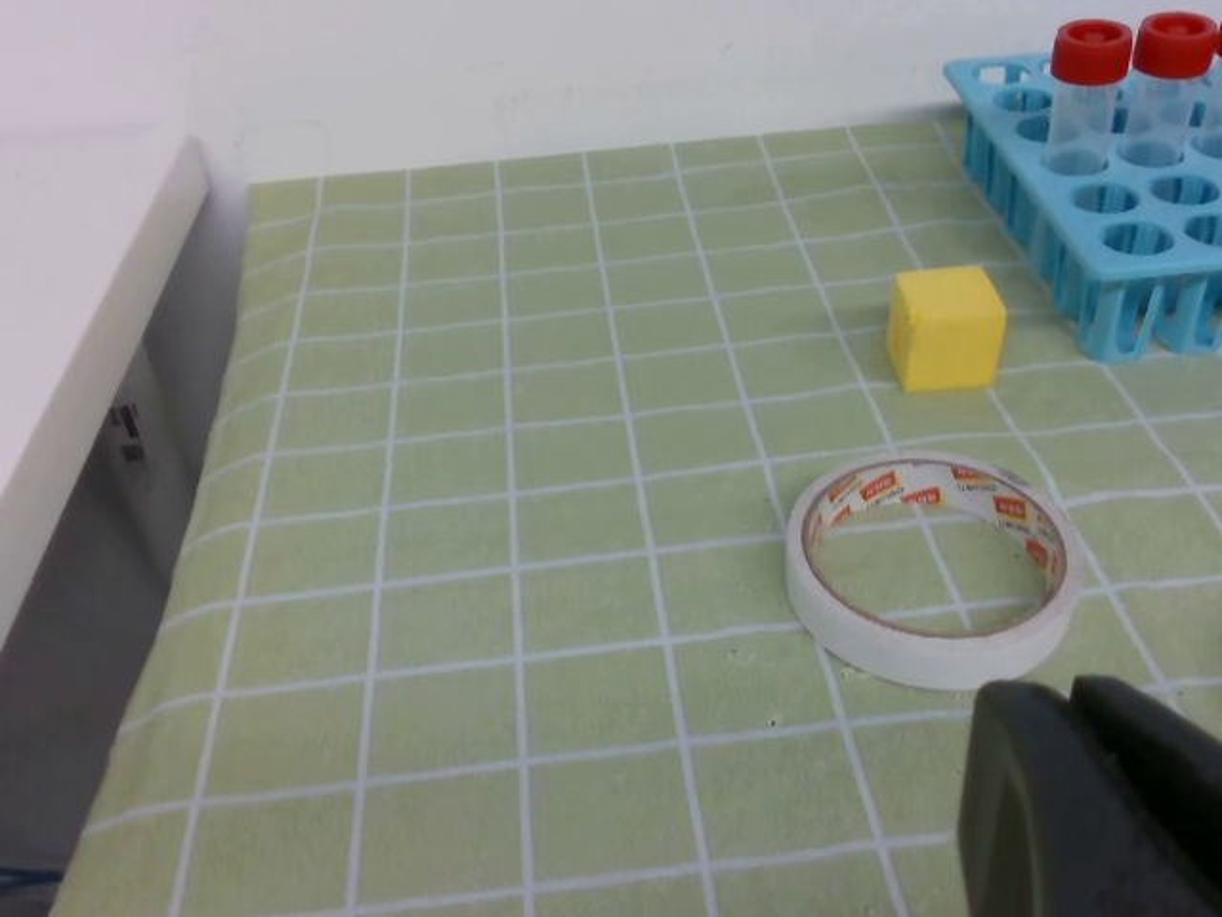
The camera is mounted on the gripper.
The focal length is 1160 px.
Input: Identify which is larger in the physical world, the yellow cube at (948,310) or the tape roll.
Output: The tape roll
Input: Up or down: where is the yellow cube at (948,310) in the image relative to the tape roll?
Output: Up
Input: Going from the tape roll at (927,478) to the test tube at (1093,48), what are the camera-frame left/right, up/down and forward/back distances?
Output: 82 millimeters right, 179 millimeters up, 51 millimeters forward
